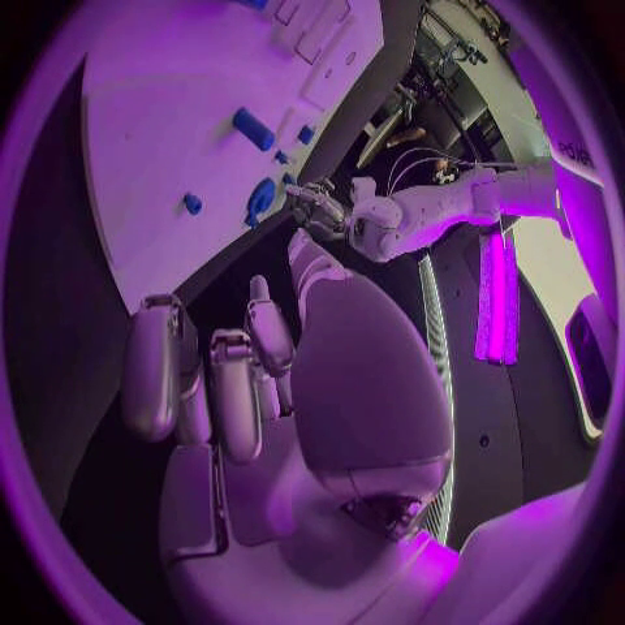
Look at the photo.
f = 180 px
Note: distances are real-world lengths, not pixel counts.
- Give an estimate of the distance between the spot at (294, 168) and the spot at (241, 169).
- About 0.195 metres.
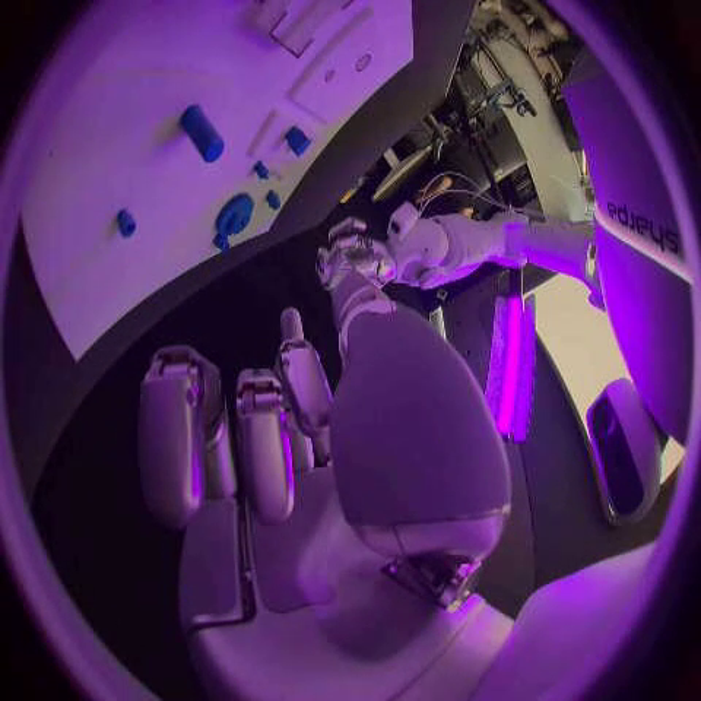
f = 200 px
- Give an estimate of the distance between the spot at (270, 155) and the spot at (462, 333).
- About 2.388 metres.
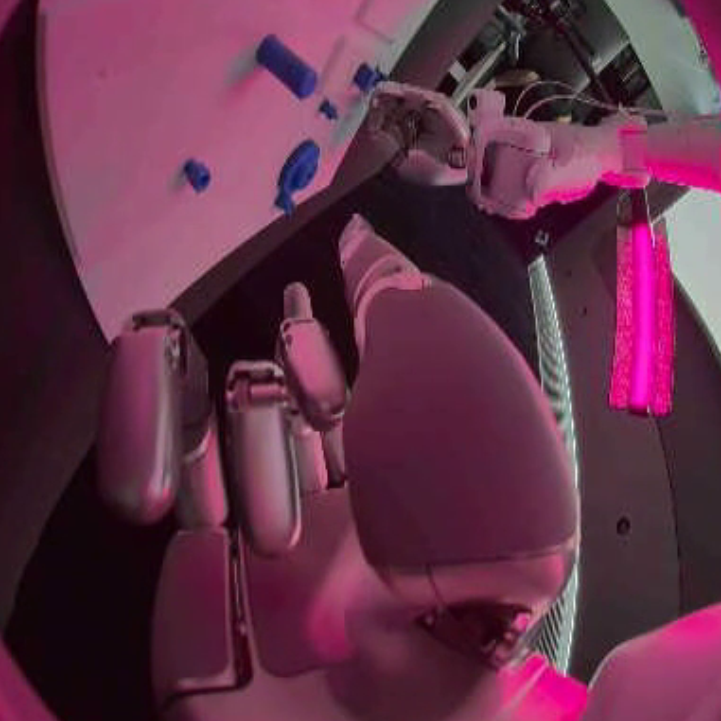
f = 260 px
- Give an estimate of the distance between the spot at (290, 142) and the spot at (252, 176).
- About 0.052 metres.
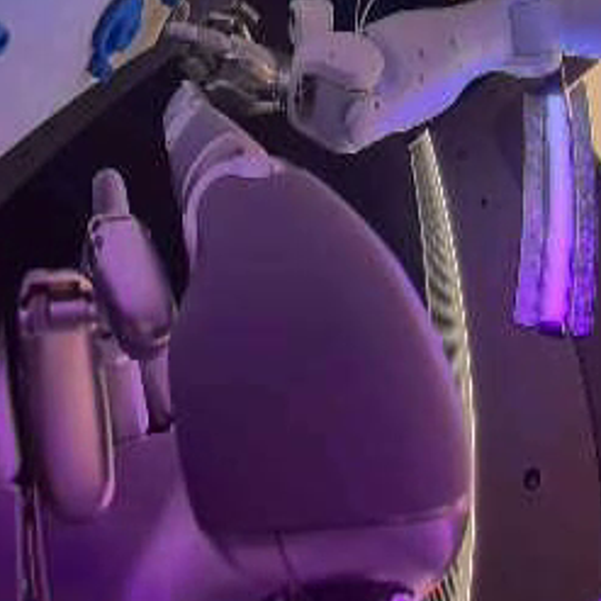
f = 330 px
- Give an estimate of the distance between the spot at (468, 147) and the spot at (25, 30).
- About 2.628 metres.
